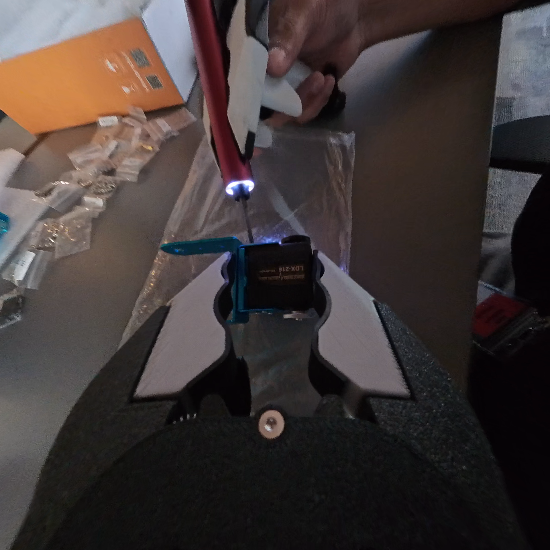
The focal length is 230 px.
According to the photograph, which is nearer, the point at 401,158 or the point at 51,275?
the point at 401,158

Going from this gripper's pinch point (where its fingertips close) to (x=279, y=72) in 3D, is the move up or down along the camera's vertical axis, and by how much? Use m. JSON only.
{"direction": "up", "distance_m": 0.123}

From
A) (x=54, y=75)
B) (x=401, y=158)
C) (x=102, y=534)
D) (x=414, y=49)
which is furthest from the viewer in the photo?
(x=54, y=75)

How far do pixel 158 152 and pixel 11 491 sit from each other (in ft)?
1.075

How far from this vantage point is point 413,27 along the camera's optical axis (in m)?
0.235

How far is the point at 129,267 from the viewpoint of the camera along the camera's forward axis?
22.0 centimetres

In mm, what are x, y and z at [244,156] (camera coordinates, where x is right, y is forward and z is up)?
(-19, 145, 74)

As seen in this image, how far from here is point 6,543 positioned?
14.7 centimetres

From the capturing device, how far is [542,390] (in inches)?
6.47

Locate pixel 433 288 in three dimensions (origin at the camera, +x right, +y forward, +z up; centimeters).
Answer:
(10.6, 15.5, -0.9)

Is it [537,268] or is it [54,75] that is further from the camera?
[54,75]

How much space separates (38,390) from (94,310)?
7.2cm

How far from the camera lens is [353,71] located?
269mm

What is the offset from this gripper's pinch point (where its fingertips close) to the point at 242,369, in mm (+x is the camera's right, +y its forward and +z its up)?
(-22, 7, -80)

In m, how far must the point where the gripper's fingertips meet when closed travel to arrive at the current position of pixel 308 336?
0.062

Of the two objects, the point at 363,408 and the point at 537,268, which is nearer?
the point at 363,408

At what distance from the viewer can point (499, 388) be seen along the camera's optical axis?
19.6 cm

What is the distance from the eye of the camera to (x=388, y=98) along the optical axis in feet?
0.778

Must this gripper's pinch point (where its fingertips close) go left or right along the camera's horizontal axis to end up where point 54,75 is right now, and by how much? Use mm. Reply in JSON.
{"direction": "left", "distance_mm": 281}

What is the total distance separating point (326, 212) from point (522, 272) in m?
0.251

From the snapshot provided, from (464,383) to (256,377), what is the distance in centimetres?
12.3

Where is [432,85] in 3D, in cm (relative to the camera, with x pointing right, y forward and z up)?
(15.8, 23.1, 19.0)

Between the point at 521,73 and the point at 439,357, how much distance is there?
6.264 ft

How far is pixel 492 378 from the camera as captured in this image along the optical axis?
0.678ft

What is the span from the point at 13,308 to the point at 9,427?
11.0cm

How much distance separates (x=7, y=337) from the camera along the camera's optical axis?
0.216m

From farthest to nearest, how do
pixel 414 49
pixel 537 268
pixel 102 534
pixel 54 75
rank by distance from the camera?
pixel 54 75
pixel 414 49
pixel 537 268
pixel 102 534
